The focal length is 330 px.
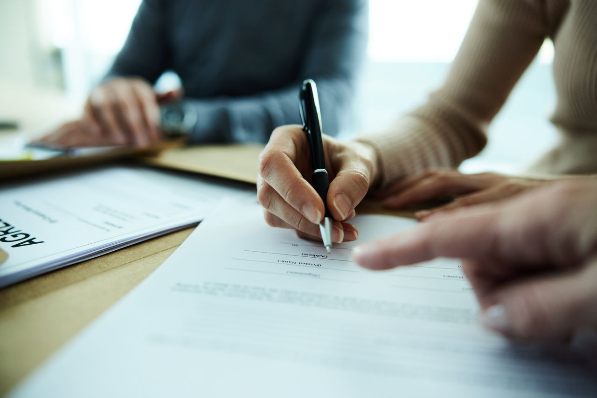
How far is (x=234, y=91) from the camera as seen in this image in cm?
102

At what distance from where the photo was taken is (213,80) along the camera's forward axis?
3.30 ft

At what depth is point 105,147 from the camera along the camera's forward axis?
0.65 meters

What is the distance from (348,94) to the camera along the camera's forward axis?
907 millimetres

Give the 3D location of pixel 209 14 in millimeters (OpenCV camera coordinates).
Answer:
(-260, -540, 974)

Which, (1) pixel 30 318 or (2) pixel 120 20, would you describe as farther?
(2) pixel 120 20

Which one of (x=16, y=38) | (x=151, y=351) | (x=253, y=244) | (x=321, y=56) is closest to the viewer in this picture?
(x=151, y=351)

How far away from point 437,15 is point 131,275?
1139mm

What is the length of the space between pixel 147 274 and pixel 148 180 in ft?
0.99

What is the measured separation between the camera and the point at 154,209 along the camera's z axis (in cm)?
42

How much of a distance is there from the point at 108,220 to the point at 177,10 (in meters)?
0.89

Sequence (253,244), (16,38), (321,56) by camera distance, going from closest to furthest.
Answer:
(253,244)
(321,56)
(16,38)

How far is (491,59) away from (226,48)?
0.70 m

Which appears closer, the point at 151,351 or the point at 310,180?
the point at 151,351

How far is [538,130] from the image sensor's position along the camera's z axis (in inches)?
43.0

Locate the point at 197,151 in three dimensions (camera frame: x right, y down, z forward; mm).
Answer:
(-205, -97, 678)

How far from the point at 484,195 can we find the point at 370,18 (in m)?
0.80

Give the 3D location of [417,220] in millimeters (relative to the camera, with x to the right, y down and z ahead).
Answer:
(144, 26, 404)

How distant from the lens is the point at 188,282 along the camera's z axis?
0.88 ft

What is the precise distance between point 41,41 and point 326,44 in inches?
65.1

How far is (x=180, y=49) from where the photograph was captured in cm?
105

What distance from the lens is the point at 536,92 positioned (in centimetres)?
104

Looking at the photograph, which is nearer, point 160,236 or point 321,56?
point 160,236
